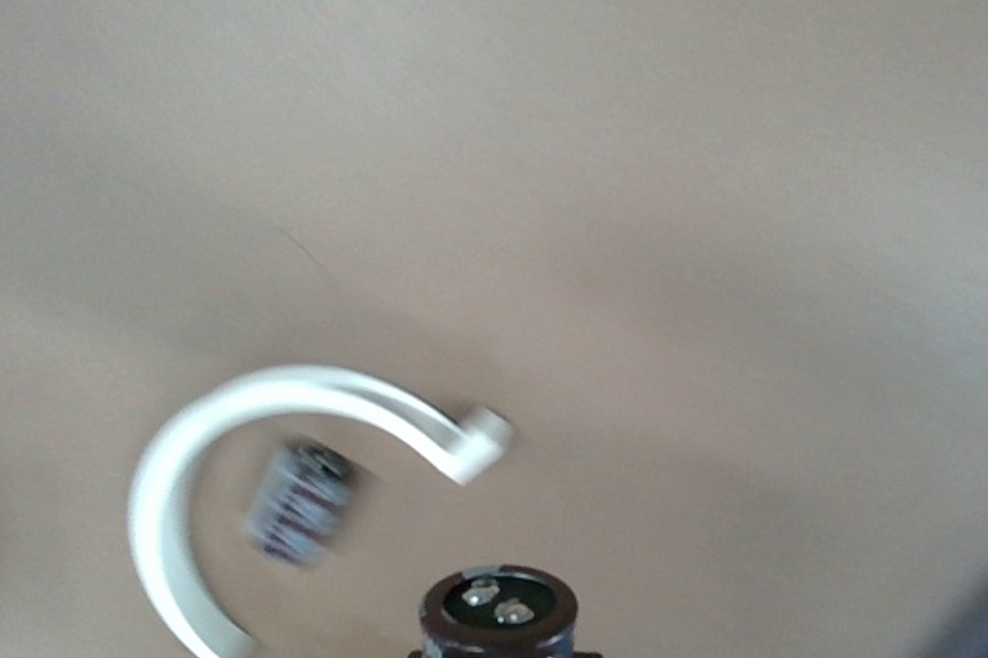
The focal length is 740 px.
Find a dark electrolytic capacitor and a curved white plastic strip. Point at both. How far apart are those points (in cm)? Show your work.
Dark electrolytic capacitor: pixel (304, 494), depth: about 30.3 cm
Curved white plastic strip: pixel (460, 451), depth: about 29.8 cm
Offset in the image plane: about 6.8 cm
Depth offset = 30.3 - 29.8 = 0.5 cm
Distance = sqrt(offset in the image plane^2 + depth offset^2) = sqrt(6.8^2 + 0.5^2) = 6.8 cm
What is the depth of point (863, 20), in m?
0.257
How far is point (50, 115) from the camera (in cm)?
27.8
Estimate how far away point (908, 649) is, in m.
0.352
